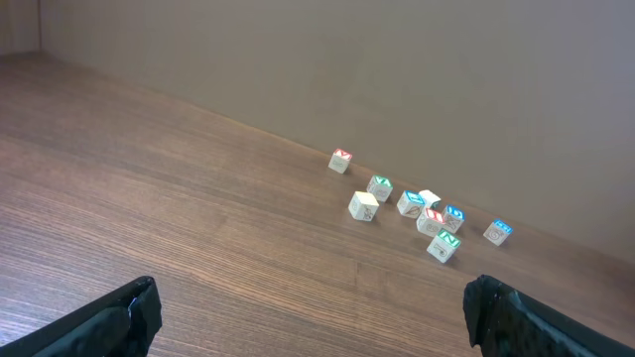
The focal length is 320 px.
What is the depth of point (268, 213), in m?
0.407
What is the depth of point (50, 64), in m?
0.544
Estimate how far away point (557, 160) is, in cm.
60.3
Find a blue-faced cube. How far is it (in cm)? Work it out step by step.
Position in the image: (411, 204)
Endpoints: (404, 216), (417, 193)
Size in pixels = √((417 - 404)² + (216 - 193)²) = 26 px
Actual size ≈ 4.3 cm
Depth = focal length · actual size / size in pixels = 320 · 4.3 / 26 = 52.9 cm
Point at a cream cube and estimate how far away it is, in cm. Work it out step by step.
Position in the image: (444, 246)
Endpoints: (435, 256), (452, 234)
Size in pixels = √((452 - 435)² + (256 - 234)²) = 28 px
Actual size ≈ 3.9 cm
Depth = focal length · actual size / size in pixels = 320 · 3.9 / 28 = 44.6 cm
